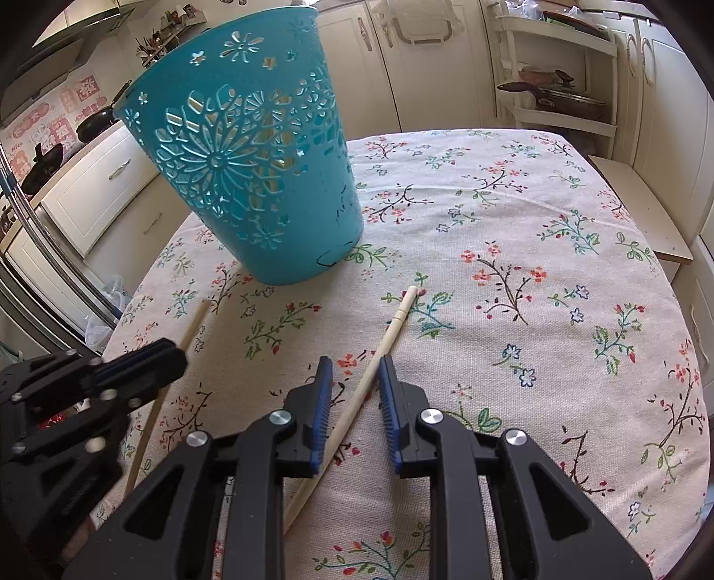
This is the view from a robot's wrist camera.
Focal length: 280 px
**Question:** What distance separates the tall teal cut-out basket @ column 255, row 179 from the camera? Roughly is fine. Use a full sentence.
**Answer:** The range from the camera to the tall teal cut-out basket @ column 255, row 179 is 12 centimeters.

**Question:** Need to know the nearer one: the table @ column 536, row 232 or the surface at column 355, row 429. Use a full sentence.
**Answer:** In this photo, of the table @ column 536, row 232 and the surface at column 355, row 429, the one closer to the camera is the surface at column 355, row 429.

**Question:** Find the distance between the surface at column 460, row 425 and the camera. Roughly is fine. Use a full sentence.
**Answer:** The surface at column 460, row 425 appears at a camera distance of 7 centimeters.

